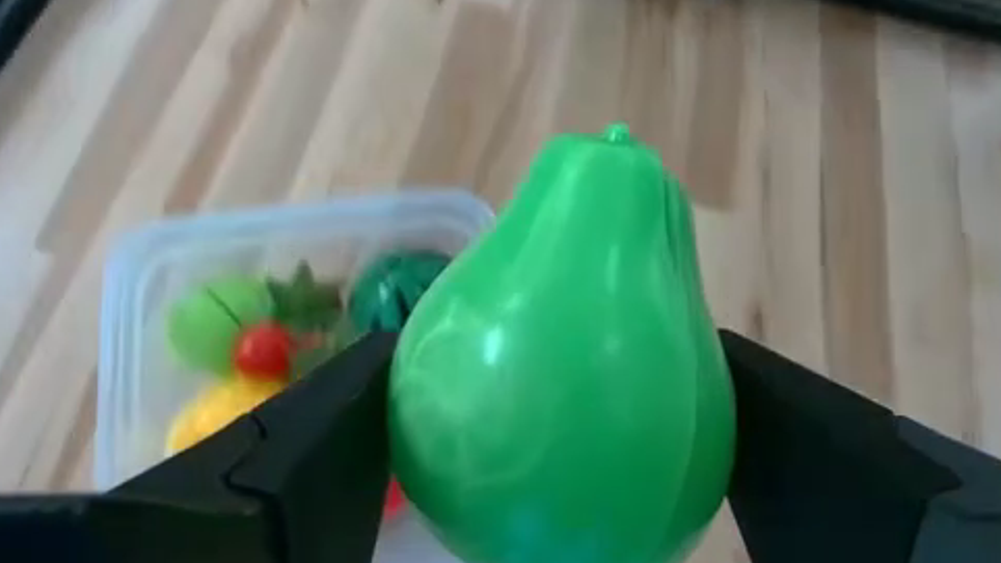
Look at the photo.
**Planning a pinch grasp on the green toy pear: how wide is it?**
about 0.045 metres

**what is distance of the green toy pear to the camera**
about 0.076 metres

